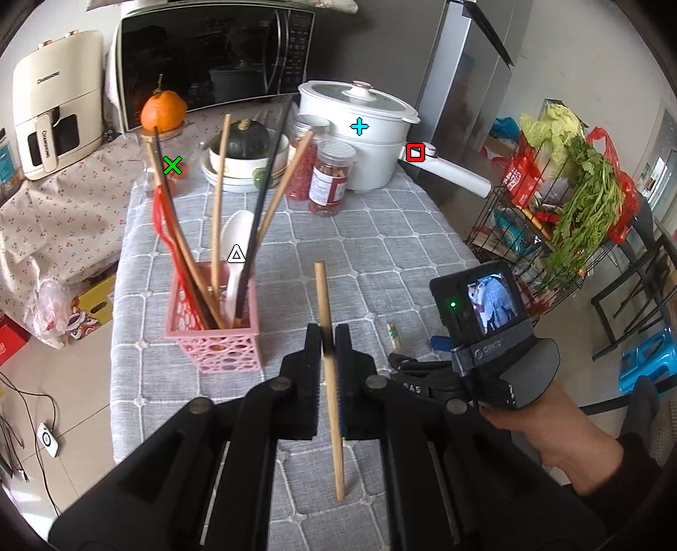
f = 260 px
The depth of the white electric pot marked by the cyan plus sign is 37.9 centimeters.
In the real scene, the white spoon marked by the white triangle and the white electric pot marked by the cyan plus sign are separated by 30.2 centimeters, point to point.
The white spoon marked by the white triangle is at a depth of 21.3 centimeters.
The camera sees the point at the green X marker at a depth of 41.3 centimeters.
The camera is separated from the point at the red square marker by 45.4 centimeters.
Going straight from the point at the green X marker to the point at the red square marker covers 47.7 centimeters.
